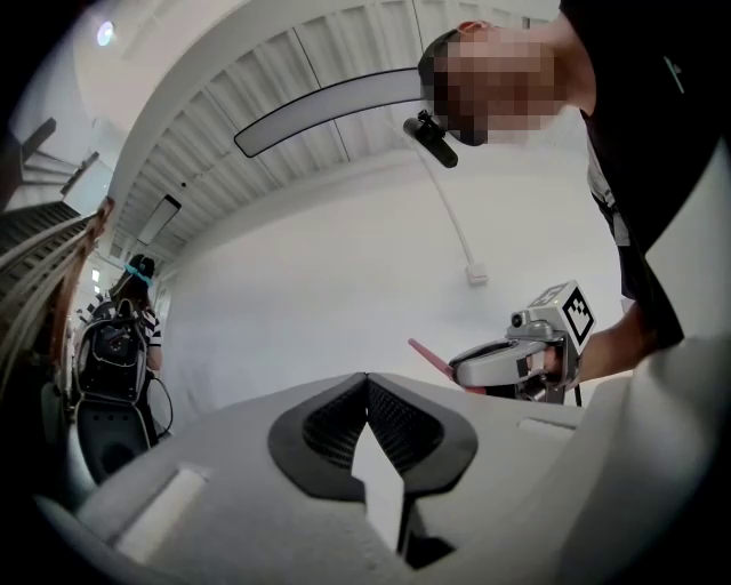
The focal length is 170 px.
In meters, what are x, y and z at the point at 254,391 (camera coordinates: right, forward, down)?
(-0.678, 0.845, 0.619)

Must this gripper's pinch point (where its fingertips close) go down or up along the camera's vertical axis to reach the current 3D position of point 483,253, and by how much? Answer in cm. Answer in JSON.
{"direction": "up", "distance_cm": 24.3}

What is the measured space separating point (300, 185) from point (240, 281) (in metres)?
1.020

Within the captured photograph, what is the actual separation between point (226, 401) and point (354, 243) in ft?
4.541

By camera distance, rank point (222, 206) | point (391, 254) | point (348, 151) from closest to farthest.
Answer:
point (391, 254) → point (348, 151) → point (222, 206)

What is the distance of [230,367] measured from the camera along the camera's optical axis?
948 millimetres

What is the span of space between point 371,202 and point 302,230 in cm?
53.4

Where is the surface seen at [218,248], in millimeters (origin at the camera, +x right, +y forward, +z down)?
(-1580, 1490, -436)

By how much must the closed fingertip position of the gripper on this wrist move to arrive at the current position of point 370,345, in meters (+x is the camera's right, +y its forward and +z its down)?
(0.012, 0.671, 0.211)

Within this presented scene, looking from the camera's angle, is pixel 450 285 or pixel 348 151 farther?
pixel 348 151

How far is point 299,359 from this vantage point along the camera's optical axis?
0.843 meters

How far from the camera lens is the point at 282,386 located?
81.2 cm

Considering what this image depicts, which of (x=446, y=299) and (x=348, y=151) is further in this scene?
(x=348, y=151)

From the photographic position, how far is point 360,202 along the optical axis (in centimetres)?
112.3

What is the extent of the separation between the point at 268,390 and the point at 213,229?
217.2cm

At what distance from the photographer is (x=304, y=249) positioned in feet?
3.603

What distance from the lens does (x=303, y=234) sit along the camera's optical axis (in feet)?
3.788

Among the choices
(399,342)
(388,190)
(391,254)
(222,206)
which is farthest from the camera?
(222,206)

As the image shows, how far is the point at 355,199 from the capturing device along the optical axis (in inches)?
45.25

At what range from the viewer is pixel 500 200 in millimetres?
869

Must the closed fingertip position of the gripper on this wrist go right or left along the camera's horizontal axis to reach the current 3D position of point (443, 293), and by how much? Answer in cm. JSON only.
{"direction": "right", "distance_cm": 36.0}

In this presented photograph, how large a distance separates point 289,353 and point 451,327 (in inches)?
33.02

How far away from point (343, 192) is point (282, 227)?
0.552 meters

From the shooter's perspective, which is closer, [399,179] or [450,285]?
[450,285]

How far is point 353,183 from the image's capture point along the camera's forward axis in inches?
48.42

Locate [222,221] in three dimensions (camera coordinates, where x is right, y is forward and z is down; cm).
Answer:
(-181.4, 171.5, -85.9)

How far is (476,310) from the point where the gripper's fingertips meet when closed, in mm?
783
